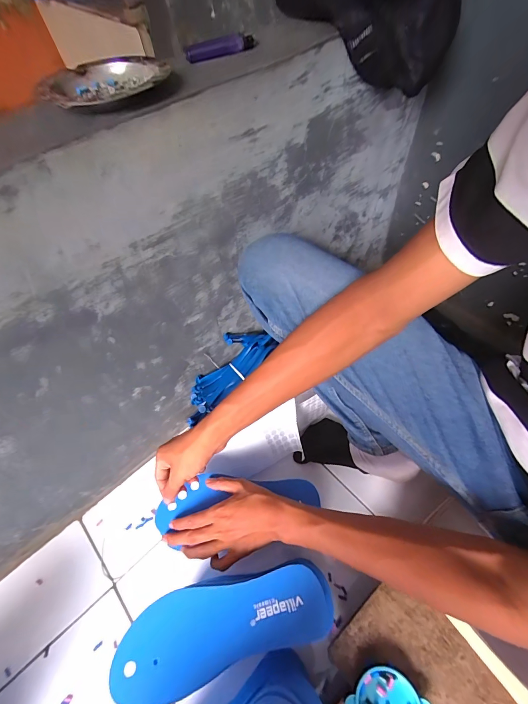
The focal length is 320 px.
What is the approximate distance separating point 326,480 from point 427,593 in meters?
0.307

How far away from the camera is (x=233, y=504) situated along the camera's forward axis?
437mm

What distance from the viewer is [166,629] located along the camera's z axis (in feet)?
1.191

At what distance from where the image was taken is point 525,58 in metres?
0.419

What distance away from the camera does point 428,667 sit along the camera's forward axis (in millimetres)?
379

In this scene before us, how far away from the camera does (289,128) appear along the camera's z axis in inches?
15.36

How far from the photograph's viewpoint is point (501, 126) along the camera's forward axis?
0.218 m

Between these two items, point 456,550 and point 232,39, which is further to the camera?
point 232,39

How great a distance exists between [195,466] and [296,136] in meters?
0.444

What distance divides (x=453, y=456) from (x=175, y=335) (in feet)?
1.298

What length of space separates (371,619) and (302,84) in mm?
667

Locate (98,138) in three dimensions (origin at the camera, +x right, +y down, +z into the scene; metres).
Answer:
(-0.140, -0.181, 0.268)

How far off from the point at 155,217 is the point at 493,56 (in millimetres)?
503

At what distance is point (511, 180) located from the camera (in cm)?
20.6

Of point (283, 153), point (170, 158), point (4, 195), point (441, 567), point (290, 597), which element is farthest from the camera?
point (283, 153)

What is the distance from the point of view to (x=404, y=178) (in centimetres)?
61.2

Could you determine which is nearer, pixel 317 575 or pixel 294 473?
pixel 317 575

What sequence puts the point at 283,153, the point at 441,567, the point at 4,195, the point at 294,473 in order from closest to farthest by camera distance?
1. the point at 4,195
2. the point at 441,567
3. the point at 283,153
4. the point at 294,473

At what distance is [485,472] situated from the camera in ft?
1.108

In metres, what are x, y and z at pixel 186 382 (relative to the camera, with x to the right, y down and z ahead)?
(-0.140, 0.056, 0.570)

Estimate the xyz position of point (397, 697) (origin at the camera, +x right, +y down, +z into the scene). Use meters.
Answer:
(0.155, 0.398, 0.365)

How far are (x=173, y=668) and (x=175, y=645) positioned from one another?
19 millimetres

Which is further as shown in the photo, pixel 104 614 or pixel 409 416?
pixel 104 614
